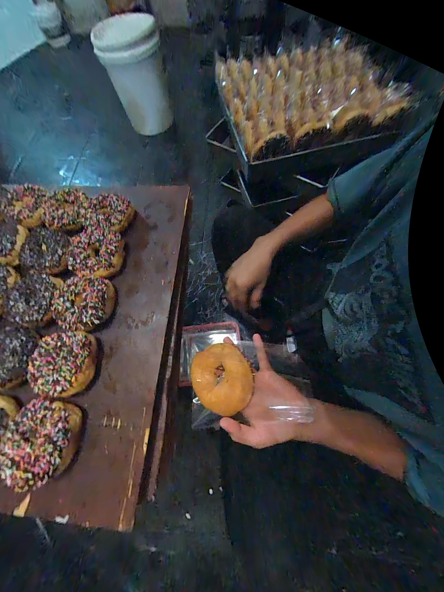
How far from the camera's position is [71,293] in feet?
1.07

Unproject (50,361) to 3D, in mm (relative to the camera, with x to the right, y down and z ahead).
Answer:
(-256, 98, 295)

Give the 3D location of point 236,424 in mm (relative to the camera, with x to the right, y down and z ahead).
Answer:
(18, 161, 249)

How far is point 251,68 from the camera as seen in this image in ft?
1.84

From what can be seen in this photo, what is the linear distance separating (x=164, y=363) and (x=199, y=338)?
40.0 centimetres

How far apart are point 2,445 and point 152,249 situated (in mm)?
352

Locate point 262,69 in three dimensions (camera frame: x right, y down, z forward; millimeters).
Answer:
(109, -607, 530)

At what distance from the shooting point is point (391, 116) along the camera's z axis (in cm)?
46.8

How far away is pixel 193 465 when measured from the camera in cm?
32.7

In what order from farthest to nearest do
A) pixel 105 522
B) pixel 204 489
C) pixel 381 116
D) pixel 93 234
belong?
pixel 381 116 → pixel 93 234 → pixel 204 489 → pixel 105 522

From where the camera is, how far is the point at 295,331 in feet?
1.53

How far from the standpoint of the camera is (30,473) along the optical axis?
0.25 metres

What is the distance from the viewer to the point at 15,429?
26.9 centimetres

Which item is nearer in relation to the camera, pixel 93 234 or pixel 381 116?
pixel 93 234

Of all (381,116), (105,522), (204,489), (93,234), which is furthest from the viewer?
(381,116)

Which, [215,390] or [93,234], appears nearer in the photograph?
[215,390]

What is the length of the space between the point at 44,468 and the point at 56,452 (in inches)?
0.70

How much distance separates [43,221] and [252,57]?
0.69 m

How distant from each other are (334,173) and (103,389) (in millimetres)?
740

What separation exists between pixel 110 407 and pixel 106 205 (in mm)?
369

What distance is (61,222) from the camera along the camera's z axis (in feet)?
1.29

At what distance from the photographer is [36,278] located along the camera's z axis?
0.34 m
